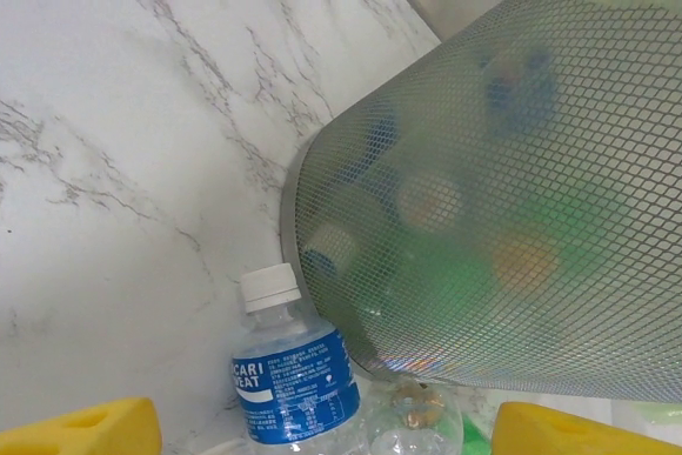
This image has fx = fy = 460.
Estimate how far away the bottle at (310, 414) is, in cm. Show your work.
Physical size ≈ 6.1 cm
Edges: (248, 431), (359, 401)
Size in pixels = √((359 − 248)² + (431 − 401)²) = 115 px
Depth = focal length × physical size / size in pixels = 460 × 6.1 / 115 = 24.4 cm
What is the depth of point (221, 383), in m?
0.26
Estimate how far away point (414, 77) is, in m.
0.25
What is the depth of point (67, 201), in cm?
22.3
